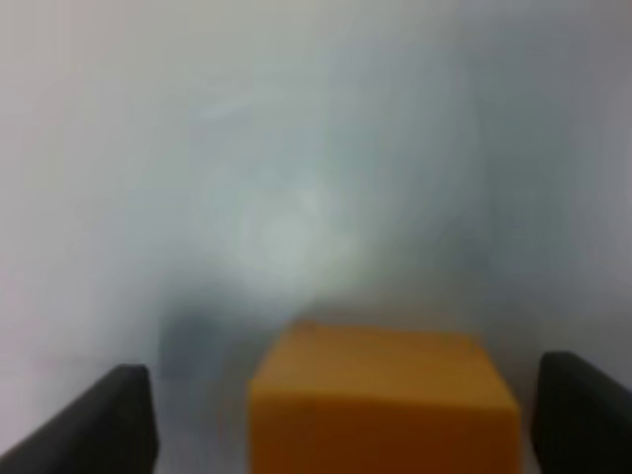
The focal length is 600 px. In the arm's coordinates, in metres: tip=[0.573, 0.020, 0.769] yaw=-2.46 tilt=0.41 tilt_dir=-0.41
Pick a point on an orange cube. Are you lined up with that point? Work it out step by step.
Orange cube: pixel (384, 405)
Going straight down, the gripper lands at: (330, 387)
Offset right in the picture ≈ 0.012 m
Offset up in the picture ≈ 0.006 m (measured parallel to the ground, though from here the point appears below the landing spot)
Picture right, in the arm's axes = (cos(yaw), sin(yaw)) = (cos(-2.46), sin(-2.46)) = (-0.777, -0.630)
Picture up, in the arm's axes = (-sin(yaw), cos(yaw)) = (0.630, -0.777)
Move = offset right * picture right + offset up * picture up = 0.012 * (-0.777, -0.630) + 0.006 * (0.630, -0.777) = (-0.006, -0.012) m
New position = tip + move = (0.573, 0.020) + (-0.006, -0.012) = (0.567, 0.008) m
Length of the move = sqrt((-0.006)^2 + (-0.012)^2) = 0.013 m
Lined up (within 0.02 m)? 0.013 < 0.02, so yes
